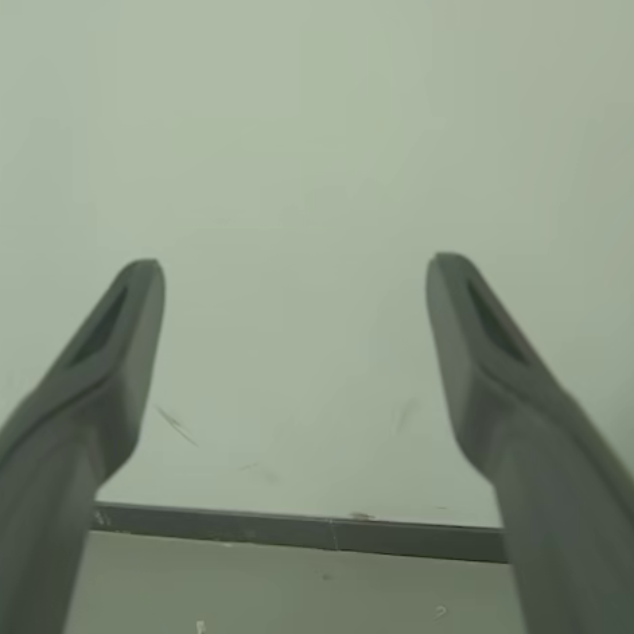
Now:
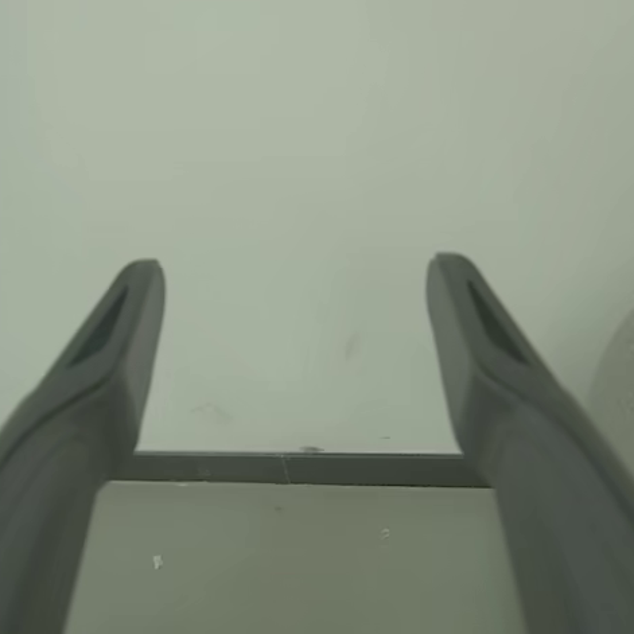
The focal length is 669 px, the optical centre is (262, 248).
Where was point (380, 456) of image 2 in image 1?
[433, 527]
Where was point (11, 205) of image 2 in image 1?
[66, 257]
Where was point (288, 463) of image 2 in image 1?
[336, 529]
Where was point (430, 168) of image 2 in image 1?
[493, 234]
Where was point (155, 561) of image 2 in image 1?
[196, 627]
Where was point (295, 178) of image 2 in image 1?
[352, 239]
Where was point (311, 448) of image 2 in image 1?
[361, 515]
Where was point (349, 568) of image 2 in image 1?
out of view
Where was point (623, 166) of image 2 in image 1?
out of view
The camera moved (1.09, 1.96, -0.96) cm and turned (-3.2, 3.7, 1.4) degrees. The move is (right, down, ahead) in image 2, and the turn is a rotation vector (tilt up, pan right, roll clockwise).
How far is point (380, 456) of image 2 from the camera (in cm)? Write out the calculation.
Same point in image 1: (433, 527)
Lens distortion: small
Corrected for the turn = (433, 527) rotated by (3.2, -3.7, -1.4) degrees = (391, 477)
Disparity in y = 477 − 456 = 21 px
Pixels from centre = 477 − 248 = 229 px
Depth = (focal length × move down − pixels from centre × move ahead) / disparity = (669 × 1.96 − 229 × (-0.96)) / 21 = (1311.24 − (-219.84)) / 21 = 1531.08 / 21 = 72.9 cm
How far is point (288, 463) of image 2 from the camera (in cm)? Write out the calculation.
Same point in image 1: (336, 529)
Lens distortion: small
Corrected for the turn = (336, 529) rotated by (3.2, -3.7, -1.4) degrees = (298, 483)
Disparity in y = 483 − 463 = 20 px
Pixels from centre = 483 − 248 = 235 px
Depth = (focal length × move down − pixels from centre × move ahead) / disparity = (669 × 1.96 − 235 × (-0.96)) / 20 = (1311.24 − (-225.6)) / 20 = 1536.84 / 20 = 76.8 cm
